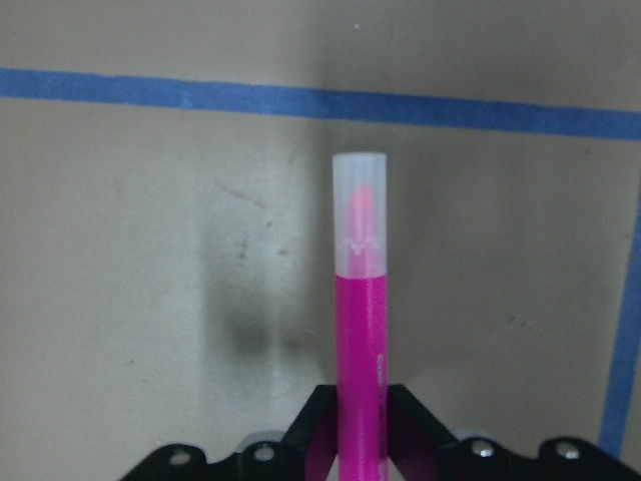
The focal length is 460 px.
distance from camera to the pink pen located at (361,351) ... 14 centimetres
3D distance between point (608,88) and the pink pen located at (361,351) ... 13 centimetres
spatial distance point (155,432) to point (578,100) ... 20 centimetres
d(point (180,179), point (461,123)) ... 10 centimetres
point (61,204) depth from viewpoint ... 17 centimetres
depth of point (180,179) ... 17 centimetres
